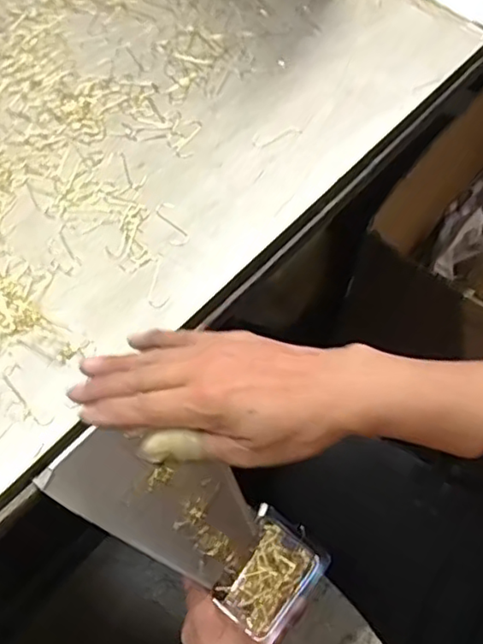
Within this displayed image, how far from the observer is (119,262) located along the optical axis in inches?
17.89

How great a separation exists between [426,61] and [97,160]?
305 mm

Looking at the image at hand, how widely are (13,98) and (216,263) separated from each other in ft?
0.818

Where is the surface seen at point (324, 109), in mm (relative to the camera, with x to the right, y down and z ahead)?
(71, -180, 532)

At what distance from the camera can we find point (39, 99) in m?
0.541

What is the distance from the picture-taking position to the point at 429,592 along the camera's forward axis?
20.14 inches

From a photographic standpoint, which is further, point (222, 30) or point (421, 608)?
point (222, 30)

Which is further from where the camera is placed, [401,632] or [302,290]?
[302,290]

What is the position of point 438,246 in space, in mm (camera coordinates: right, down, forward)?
(414, -156, 1296)

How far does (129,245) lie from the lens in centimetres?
46.1

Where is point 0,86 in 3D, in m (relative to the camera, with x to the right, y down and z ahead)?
(-0.210, -0.204, 0.552)

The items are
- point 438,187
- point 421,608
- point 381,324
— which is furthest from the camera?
point 438,187

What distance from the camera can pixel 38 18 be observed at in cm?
59.5

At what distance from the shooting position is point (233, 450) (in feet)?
1.070

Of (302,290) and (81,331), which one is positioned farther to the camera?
(302,290)

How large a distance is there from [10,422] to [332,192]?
29.6 centimetres

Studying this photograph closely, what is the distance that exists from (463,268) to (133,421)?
3.317 ft

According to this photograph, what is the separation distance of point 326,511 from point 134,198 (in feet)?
1.044

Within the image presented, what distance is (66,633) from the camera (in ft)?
2.758

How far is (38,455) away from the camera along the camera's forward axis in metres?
0.386

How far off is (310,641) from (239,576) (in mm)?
618

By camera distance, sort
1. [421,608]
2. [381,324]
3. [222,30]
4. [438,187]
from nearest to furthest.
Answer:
1. [421,608]
2. [222,30]
3. [381,324]
4. [438,187]

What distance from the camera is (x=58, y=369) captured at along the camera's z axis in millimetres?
412
